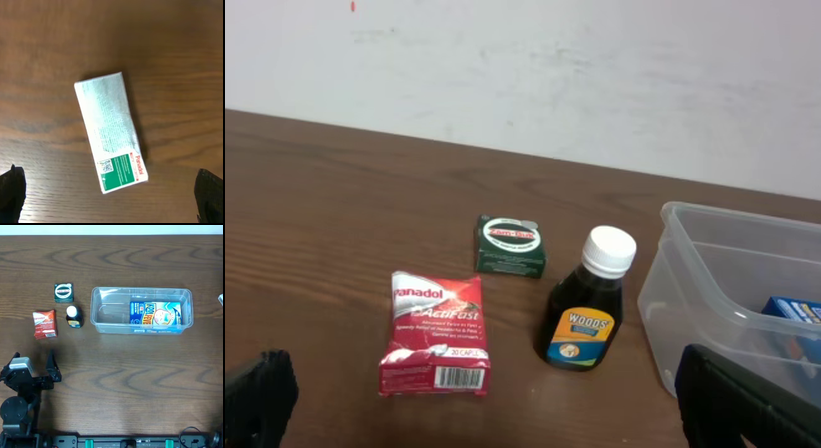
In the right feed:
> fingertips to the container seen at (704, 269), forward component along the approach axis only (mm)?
148
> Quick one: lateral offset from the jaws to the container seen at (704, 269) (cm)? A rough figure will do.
right: 15
